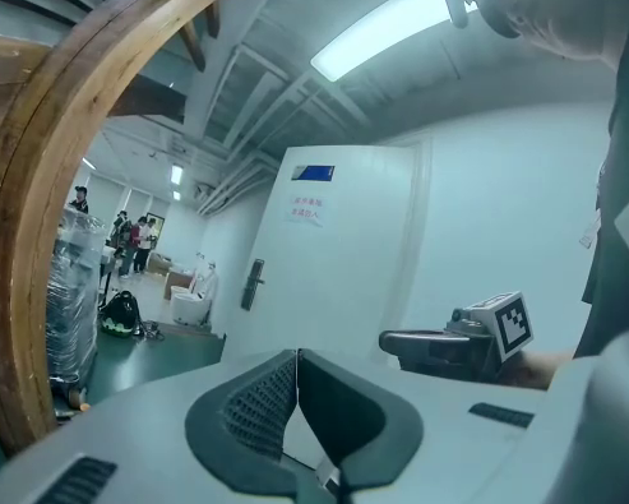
Give the depth of the spot at pixel 121,264 relative to the camera. Answer: About 3.30 m.
What's the distance to the spot at pixel 278,336 from the camera position? Answer: Estimated at 1.06 m.
Could you check if the spot at pixel 286,126 is closer to the camera than 1.2 m? Write 1 for yes and 0 for no. Answer: 0
Given the spot at pixel 185,194 and the spot at pixel 185,338, return the one closer to the camera. Answer: The spot at pixel 185,338 is closer.
What depth does the camera see the spot at pixel 188,130 at? Answer: Around 1.82 m.
Give me the range from the camera to the spot at pixel 143,237. Answer: 3.70 m, roughly.
